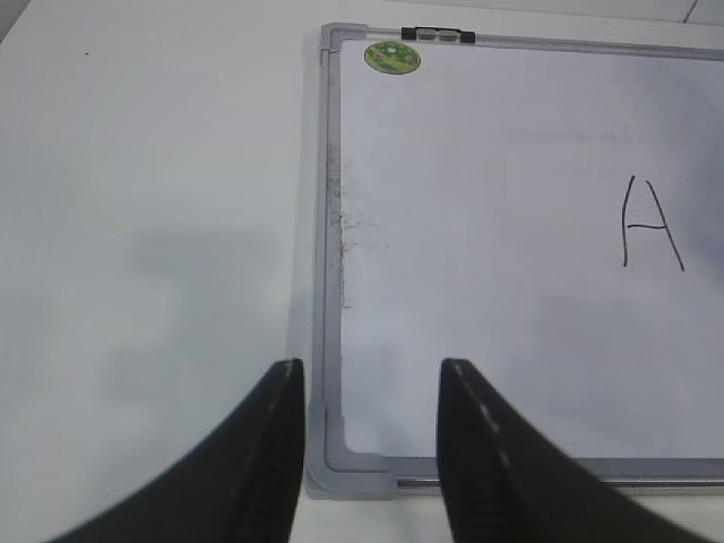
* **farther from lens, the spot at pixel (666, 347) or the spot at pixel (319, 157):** the spot at pixel (319, 157)
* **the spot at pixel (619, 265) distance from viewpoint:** 0.397 meters
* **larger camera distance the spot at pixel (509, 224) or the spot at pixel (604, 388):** the spot at pixel (509, 224)
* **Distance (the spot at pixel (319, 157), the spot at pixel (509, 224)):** 0.156 meters
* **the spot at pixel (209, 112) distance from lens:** 0.469 meters
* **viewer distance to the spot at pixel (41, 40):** 0.513 meters
